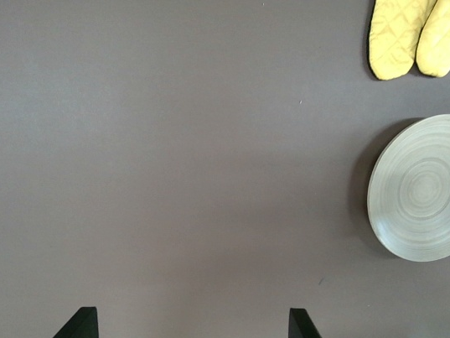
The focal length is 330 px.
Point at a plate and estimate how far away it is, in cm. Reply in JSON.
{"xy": [426, 189], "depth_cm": 65.9}
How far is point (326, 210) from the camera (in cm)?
66.8
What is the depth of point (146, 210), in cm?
61.4
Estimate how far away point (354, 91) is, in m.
0.62
